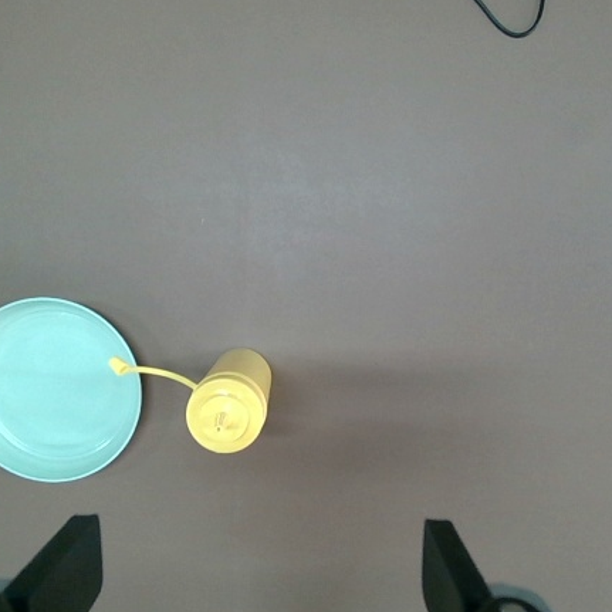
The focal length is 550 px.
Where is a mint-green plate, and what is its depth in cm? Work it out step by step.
Location: (46, 408)
Endpoints: (48, 298), (48, 480)
Size in the image = 480 - 298 = 182 px
True size ≈ 19.6 cm
Depth = focal length × true size / size in the image = 550 × 19.6 / 182 = 59.2 cm
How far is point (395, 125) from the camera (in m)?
0.57
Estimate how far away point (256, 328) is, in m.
0.59
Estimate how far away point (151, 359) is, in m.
0.60
